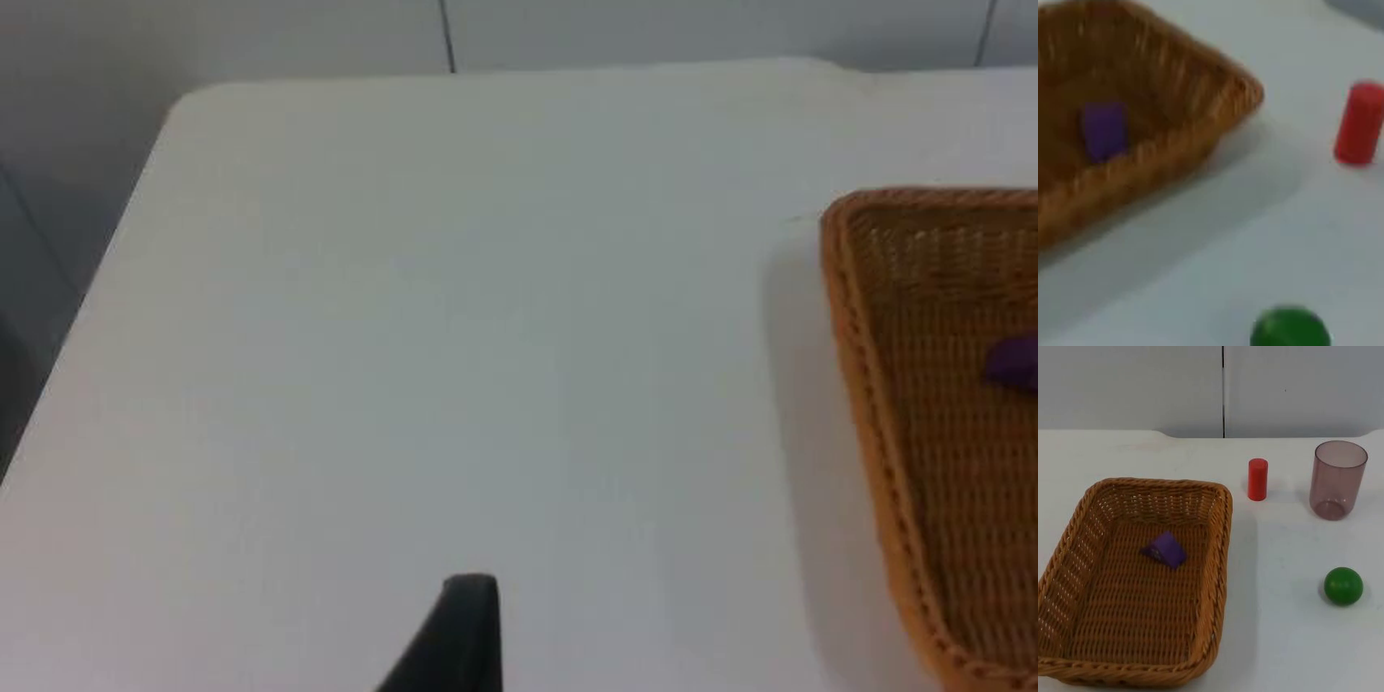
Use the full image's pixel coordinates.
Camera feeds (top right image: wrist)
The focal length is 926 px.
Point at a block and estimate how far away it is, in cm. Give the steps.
Pixel: (1104, 131)
Edges: (1081, 133), (1128, 130)
Size in pixels = √((1128 - 1081)² + (133 - 130)²) = 47 px
Real size ≈ 3.5 cm
Distance = focal length · real size / size in pixels = 926 · 3.5 / 47 = 69.0 cm
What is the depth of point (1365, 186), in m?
0.678
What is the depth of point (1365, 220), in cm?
64.9
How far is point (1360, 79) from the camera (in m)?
0.792
